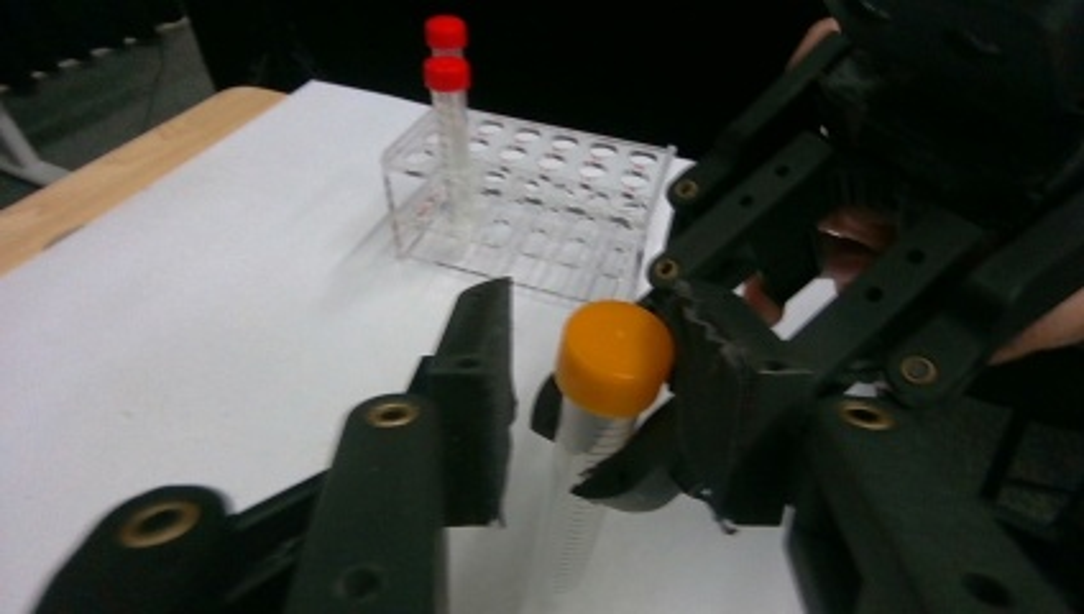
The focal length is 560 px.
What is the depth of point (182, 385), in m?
0.28
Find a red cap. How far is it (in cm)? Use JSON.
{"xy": [446, 70], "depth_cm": 26.9}
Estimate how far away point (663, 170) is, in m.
0.32
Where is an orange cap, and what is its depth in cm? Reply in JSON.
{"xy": [614, 356], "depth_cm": 10.0}
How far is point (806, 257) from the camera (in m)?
0.14
